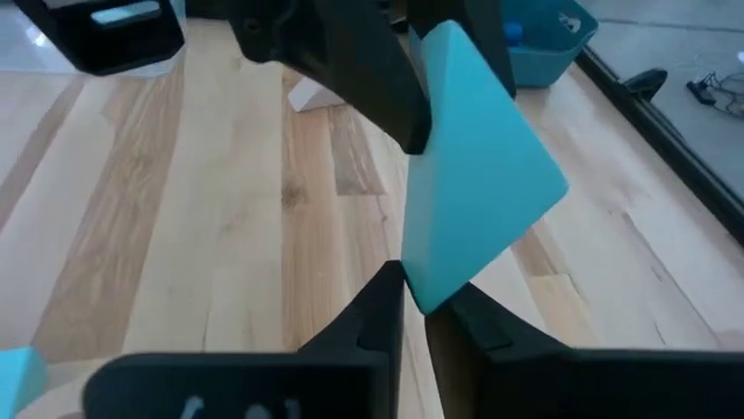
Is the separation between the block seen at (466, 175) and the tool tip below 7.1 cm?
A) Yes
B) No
A
